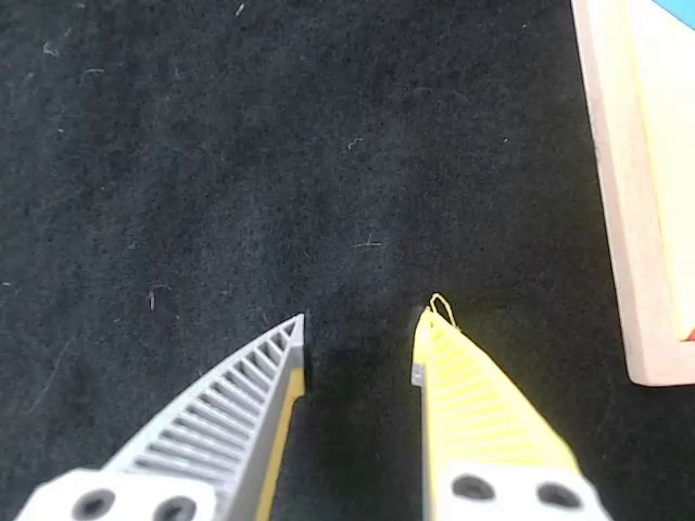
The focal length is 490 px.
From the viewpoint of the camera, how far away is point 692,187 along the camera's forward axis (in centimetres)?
13.4

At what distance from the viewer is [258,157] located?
143 mm

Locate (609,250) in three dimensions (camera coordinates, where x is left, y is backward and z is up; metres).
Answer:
(-0.075, -0.137, 0.001)

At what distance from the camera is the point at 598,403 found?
13.1 centimetres

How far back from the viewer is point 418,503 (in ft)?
0.42

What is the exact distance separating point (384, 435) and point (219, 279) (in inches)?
2.44

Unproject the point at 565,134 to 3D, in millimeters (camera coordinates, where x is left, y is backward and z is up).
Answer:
(-65, -141, 34)

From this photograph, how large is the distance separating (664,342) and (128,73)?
0.17 m

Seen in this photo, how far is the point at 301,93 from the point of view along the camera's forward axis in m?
0.14

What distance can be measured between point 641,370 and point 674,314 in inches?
0.69

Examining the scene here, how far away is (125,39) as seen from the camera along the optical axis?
0.15 m

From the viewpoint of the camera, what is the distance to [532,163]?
0.14m

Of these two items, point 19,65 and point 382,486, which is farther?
point 19,65

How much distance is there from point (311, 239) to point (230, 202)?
0.084 ft

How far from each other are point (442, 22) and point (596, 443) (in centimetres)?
12.5

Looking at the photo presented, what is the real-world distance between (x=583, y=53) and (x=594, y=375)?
3.58 inches

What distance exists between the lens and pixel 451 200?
0.14m

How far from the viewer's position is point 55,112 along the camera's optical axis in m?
0.15

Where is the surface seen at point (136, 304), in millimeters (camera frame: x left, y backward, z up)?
(56, -139, -14)
